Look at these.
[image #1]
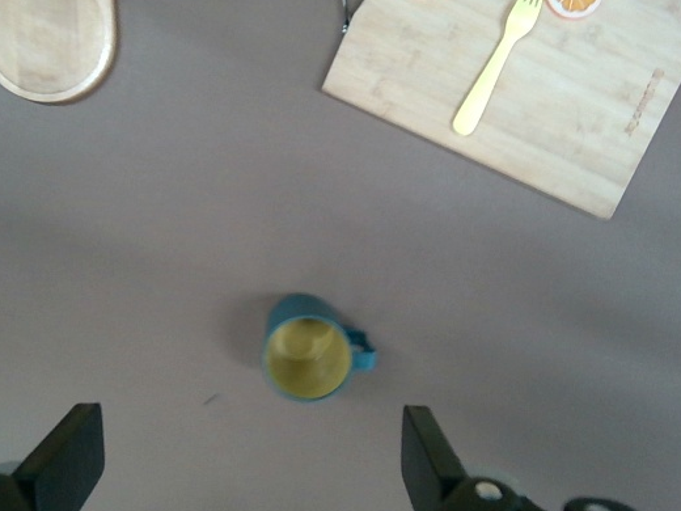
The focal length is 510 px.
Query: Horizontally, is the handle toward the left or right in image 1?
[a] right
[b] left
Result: [a]
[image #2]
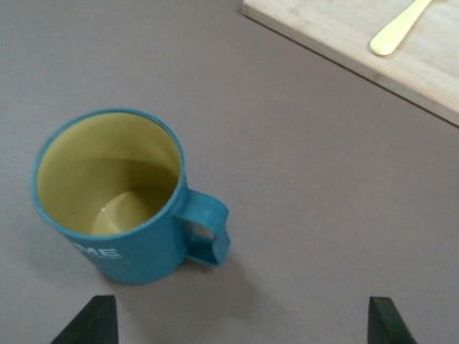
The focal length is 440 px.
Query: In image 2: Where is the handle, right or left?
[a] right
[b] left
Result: [a]
